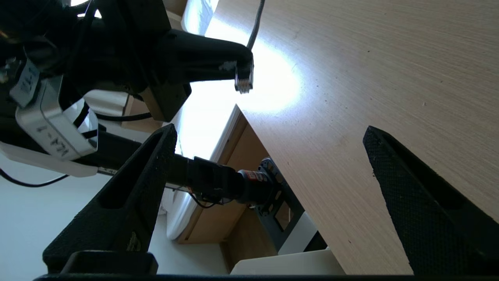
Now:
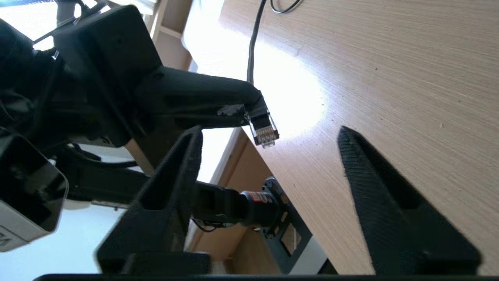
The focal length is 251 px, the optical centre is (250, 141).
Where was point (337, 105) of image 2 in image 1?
[331, 86]
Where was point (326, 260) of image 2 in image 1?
[316, 232]
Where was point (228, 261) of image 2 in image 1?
[224, 243]
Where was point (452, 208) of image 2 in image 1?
hidden
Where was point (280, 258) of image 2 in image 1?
[272, 234]
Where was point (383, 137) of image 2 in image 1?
[372, 116]
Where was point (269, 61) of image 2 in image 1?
[268, 44]
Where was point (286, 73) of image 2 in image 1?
[284, 56]
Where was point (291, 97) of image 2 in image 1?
[288, 79]
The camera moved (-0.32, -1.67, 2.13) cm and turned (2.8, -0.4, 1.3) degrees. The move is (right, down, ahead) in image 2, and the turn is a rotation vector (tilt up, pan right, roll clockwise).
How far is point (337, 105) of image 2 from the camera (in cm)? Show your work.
In image 1: (331, 86)
Lens distortion: small
With the camera's turn undone = (331, 86) rotated by (-2.8, 0.4, -1.3) degrees = (331, 97)
Parallax in y = 97 - 105 = -8 px, too small to triangulate
Depth by eye ≈ 40.3 cm
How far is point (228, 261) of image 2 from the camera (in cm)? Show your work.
In image 1: (224, 243)
Lens distortion: small
With the camera's turn undone = (224, 243) rotated by (-2.8, 0.4, -1.3) degrees = (228, 258)
Parallax in y = 258 - 261 = -3 px, too small to triangulate
Depth by eye ≈ 169.2 cm
